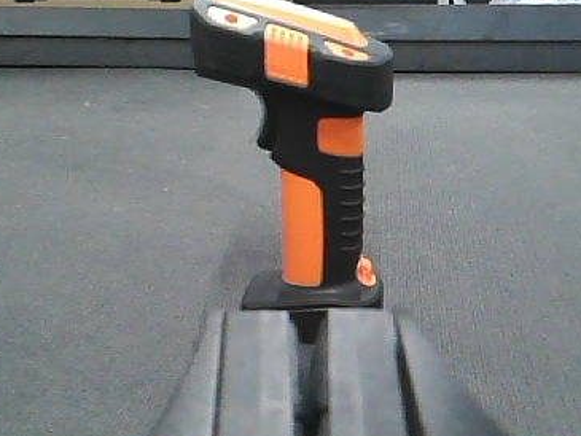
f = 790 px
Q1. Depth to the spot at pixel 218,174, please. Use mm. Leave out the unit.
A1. 666

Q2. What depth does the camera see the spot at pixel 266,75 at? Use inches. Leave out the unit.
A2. 14.5

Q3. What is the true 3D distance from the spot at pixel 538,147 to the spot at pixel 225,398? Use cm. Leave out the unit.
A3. 66.2

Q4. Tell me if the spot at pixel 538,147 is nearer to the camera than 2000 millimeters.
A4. yes

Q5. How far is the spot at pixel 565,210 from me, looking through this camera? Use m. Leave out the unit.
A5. 0.578

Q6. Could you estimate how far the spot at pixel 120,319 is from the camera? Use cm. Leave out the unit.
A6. 45.8

